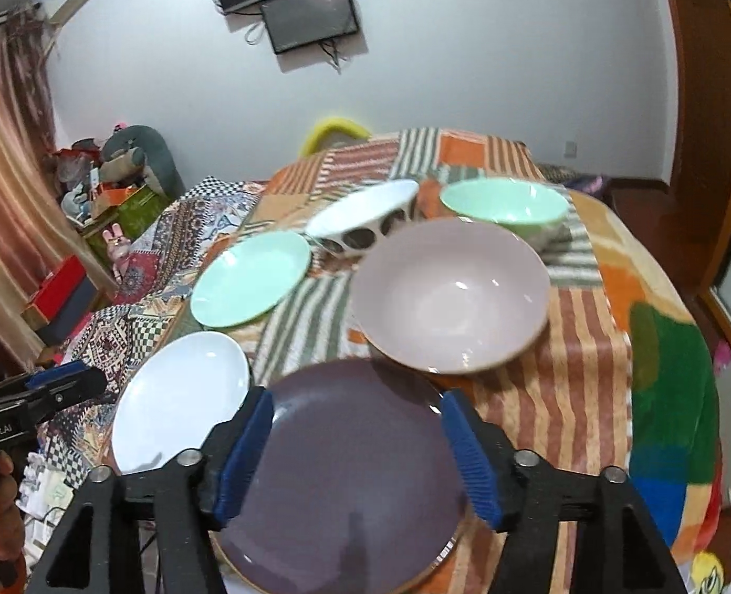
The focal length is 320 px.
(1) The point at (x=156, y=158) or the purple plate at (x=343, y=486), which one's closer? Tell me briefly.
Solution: Should be the purple plate at (x=343, y=486).
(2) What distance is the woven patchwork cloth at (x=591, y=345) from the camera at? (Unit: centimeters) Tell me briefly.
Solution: Roughly 19.2 centimetres.
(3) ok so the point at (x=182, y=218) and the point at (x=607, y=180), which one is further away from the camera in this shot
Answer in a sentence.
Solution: My answer is the point at (x=607, y=180).
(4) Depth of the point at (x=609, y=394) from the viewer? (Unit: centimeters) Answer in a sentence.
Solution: It's roughly 18.4 centimetres from the lens.
